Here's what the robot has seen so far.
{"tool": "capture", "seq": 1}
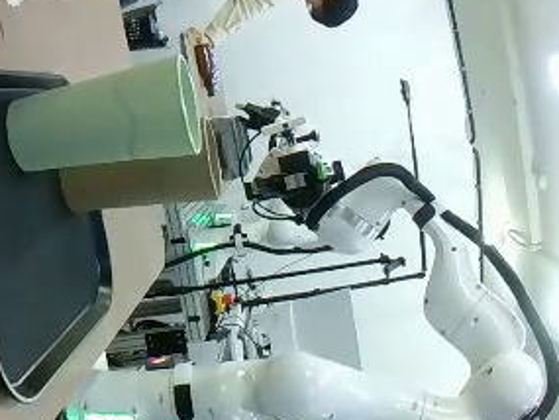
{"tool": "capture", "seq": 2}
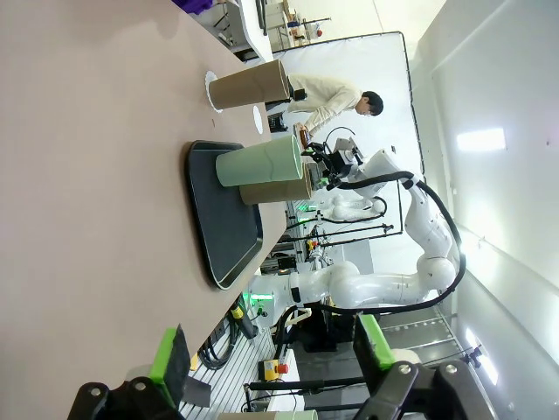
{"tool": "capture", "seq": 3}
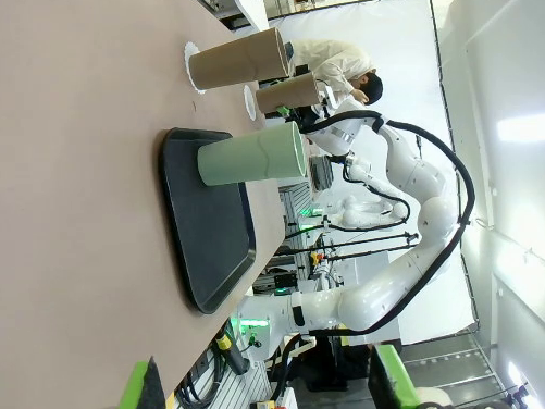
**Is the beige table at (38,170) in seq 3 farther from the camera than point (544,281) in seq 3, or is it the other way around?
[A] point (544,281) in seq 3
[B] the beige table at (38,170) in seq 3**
[A]

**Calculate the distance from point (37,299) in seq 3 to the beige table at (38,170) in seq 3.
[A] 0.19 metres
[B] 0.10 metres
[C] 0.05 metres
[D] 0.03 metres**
[B]

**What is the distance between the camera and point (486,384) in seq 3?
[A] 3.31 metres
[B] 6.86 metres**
[A]

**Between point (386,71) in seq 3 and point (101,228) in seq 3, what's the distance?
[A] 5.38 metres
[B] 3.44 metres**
[B]

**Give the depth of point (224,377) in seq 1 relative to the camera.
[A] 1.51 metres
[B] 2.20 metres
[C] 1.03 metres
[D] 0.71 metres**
[C]

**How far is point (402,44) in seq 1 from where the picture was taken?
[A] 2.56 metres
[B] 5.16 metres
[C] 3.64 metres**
[C]

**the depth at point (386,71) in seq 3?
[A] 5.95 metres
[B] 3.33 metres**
[B]

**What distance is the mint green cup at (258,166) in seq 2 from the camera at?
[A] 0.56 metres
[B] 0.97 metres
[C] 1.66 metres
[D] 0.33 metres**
[A]

